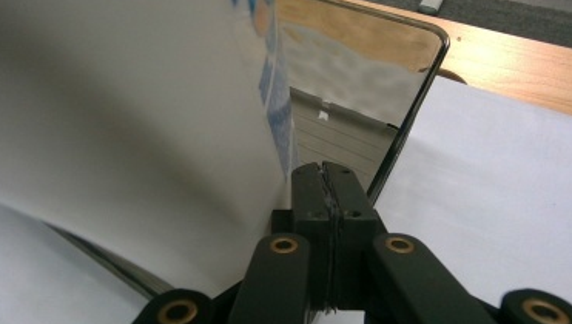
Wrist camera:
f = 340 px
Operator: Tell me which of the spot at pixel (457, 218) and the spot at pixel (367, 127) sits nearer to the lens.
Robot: The spot at pixel (457, 218)
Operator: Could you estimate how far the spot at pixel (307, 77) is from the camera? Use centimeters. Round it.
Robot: About 22 centimetres
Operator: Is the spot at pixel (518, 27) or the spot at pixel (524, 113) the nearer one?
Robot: The spot at pixel (524, 113)
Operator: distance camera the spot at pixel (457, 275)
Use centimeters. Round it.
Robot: About 17 centimetres
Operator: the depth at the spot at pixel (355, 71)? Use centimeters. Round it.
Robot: About 20 centimetres
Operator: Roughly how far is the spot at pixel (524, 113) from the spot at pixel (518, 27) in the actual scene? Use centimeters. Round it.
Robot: About 120 centimetres
